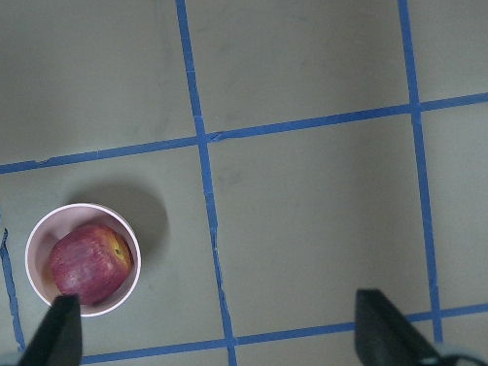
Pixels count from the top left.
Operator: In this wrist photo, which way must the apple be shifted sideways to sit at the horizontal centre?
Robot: right
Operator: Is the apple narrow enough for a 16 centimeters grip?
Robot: yes
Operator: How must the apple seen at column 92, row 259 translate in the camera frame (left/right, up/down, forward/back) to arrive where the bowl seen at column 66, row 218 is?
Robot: left 3.8 centimeters; up 3.5 centimeters; forward 4.2 centimeters
